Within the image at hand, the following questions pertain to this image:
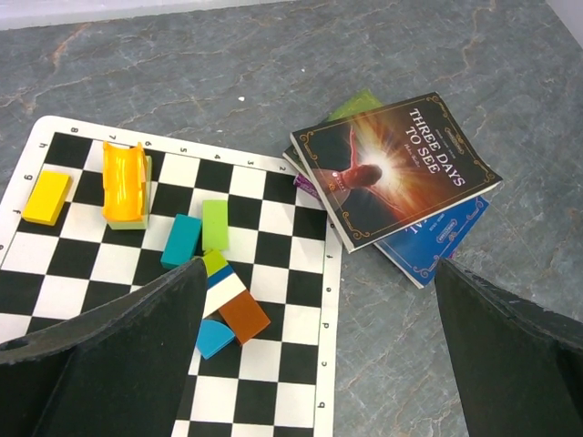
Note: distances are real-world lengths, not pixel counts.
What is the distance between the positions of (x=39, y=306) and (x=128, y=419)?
1.089ft

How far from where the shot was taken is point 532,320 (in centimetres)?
8.2

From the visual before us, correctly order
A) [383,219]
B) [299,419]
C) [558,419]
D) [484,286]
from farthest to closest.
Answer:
[383,219]
[299,419]
[484,286]
[558,419]

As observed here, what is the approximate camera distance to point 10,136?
16.65 inches

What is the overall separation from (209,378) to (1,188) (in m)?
0.271

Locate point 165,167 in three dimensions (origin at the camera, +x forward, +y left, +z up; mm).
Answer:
(436, 134, 54)

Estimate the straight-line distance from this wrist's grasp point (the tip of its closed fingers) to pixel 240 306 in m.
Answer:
0.230

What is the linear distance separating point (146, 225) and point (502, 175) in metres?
0.453

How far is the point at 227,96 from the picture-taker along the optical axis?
48.7cm

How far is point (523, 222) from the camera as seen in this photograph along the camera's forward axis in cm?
49.5

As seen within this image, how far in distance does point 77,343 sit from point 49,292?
34.6 centimetres

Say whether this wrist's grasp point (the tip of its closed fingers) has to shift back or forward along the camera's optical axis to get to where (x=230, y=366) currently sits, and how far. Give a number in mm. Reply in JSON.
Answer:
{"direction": "forward", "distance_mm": 223}

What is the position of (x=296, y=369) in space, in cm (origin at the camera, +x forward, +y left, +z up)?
(38.0, -0.5, -14.5)

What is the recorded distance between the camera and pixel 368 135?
1.457 ft

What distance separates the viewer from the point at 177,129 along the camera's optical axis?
0.459 meters

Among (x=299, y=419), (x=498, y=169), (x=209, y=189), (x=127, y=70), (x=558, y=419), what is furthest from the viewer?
(x=498, y=169)

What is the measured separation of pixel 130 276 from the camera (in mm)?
388

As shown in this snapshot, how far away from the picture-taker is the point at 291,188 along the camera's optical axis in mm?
453

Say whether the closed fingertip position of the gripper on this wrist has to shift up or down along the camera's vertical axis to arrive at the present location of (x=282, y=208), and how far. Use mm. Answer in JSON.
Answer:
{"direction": "up", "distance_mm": 31}

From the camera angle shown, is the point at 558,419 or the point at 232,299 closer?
the point at 558,419

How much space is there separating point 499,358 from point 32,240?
0.415 meters

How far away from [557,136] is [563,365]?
0.635 meters

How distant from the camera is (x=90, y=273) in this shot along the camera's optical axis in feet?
1.257

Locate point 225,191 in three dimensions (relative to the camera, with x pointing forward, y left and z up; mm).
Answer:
(438, 71, 29)

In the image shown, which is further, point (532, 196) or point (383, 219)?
point (532, 196)

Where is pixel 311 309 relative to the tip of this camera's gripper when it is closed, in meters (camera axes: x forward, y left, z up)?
(0.255, -0.010, -0.075)
